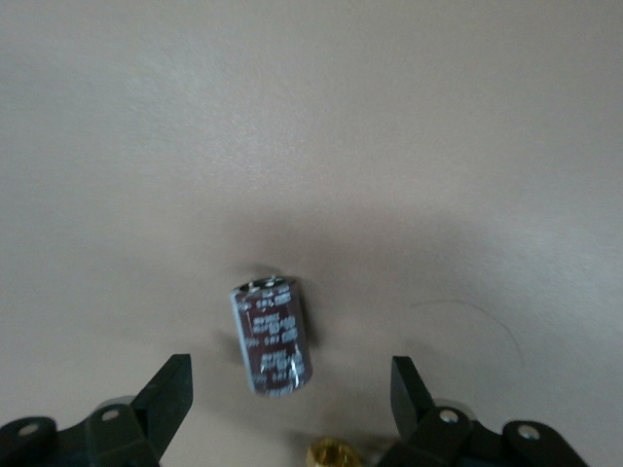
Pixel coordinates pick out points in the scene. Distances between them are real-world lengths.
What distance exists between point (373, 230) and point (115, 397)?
0.156 meters

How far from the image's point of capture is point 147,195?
0.587 feet

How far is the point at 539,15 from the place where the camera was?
6.67 inches

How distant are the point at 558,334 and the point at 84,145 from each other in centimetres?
24.7

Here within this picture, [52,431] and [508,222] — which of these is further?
[508,222]

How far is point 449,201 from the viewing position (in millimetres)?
179

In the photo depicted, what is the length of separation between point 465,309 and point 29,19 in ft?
0.801

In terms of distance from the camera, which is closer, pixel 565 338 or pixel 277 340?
pixel 277 340

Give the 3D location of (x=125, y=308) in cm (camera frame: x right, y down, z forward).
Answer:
(-9.4, 3.5, 18.5)

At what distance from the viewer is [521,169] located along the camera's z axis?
0.581 ft

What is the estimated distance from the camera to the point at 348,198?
179 mm

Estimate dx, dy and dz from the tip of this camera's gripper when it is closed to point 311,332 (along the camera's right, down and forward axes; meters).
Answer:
(0.009, -0.015, 0.023)

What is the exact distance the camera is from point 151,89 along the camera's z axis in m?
0.174

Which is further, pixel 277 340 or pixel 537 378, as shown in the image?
pixel 537 378

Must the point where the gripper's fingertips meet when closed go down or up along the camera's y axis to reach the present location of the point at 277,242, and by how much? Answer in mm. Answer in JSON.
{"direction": "up", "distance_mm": 60}

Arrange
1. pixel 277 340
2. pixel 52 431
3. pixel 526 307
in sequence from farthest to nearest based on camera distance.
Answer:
pixel 526 307, pixel 277 340, pixel 52 431

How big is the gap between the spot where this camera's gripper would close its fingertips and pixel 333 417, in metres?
0.045

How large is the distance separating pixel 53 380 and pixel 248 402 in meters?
0.100

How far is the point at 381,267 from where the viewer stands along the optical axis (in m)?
0.183

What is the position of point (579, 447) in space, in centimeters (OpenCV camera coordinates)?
(13.6, 10.7, 19.2)

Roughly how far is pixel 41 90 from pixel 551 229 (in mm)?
249

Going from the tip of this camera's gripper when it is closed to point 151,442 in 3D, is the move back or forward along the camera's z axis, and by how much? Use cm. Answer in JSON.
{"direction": "back", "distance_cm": 4.8}

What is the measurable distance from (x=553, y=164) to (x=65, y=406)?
269mm

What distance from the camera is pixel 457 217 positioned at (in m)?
0.180

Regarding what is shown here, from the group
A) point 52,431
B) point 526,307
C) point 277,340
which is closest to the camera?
point 52,431

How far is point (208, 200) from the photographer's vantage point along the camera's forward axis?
17.9 centimetres

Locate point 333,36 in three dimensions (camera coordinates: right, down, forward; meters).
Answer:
(0.009, -0.092, 0.171)
